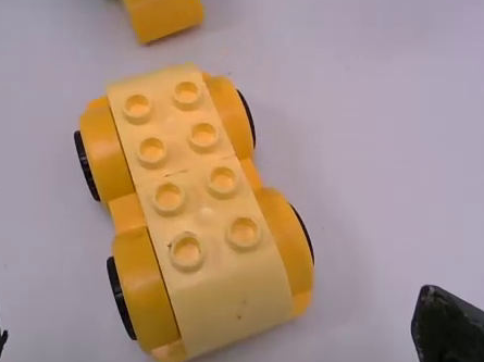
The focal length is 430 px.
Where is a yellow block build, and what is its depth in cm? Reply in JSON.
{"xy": [210, 265], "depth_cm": 11.3}
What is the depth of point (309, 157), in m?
0.17
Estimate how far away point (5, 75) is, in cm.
18.7
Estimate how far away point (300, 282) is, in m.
0.12
